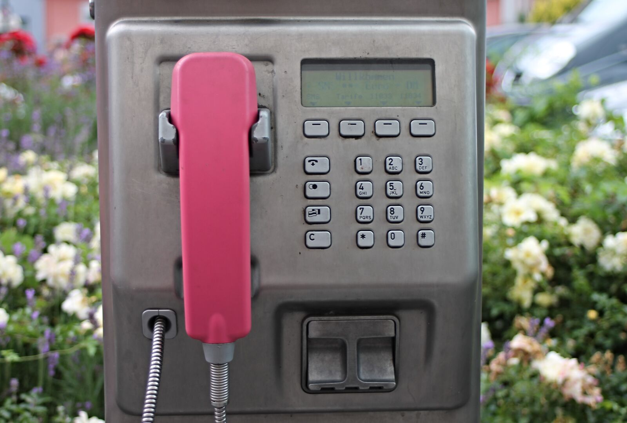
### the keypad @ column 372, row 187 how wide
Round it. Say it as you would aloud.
four inches

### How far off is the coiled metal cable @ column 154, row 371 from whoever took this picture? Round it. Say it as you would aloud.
twenty-six inches

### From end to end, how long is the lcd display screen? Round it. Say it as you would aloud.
four inches

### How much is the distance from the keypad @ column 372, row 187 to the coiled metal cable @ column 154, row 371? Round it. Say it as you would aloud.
eight inches

